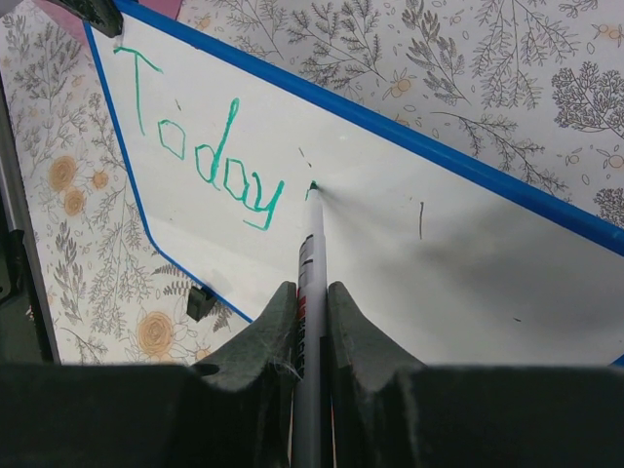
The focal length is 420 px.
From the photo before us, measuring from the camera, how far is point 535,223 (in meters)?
0.139

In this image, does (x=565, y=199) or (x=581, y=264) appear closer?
(x=581, y=264)

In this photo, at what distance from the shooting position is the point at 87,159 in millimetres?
448

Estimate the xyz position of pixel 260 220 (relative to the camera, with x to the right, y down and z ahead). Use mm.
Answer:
(-29, -7, 237)

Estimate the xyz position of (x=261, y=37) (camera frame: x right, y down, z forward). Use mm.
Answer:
(-48, -187, 401)

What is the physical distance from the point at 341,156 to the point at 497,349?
0.110m

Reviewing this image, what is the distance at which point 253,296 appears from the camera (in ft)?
0.986

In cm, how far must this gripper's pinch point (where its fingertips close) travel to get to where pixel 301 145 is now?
6.7

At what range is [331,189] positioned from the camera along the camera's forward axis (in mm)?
187

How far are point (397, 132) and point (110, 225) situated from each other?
0.358 metres

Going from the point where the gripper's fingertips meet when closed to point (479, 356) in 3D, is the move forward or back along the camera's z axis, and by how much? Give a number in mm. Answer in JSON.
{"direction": "forward", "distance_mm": 48}

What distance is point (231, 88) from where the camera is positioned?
0.186 meters

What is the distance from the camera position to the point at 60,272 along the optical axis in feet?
1.421

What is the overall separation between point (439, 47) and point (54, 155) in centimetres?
41.3

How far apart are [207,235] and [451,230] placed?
0.178 m

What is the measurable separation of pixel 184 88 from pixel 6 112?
454 millimetres

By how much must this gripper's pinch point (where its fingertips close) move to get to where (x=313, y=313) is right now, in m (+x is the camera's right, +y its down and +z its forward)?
(0.000, 0.003, -0.026)

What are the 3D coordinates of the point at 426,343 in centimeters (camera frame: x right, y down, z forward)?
(5.8, 5.6, 21.3)

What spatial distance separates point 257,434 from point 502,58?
35.1 cm

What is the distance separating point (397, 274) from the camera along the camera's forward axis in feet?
0.640

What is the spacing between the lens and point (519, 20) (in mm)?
325

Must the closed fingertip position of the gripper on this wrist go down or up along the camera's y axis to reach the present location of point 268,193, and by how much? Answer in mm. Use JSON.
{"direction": "up", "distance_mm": 41}

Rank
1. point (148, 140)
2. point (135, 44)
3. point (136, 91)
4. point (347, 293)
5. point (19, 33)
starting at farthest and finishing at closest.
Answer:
point (19, 33) > point (148, 140) > point (136, 91) > point (135, 44) > point (347, 293)

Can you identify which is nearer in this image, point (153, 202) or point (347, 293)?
point (347, 293)

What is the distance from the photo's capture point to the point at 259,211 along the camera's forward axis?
23.1cm

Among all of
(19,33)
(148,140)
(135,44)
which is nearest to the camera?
(135,44)

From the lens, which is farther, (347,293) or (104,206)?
(104,206)
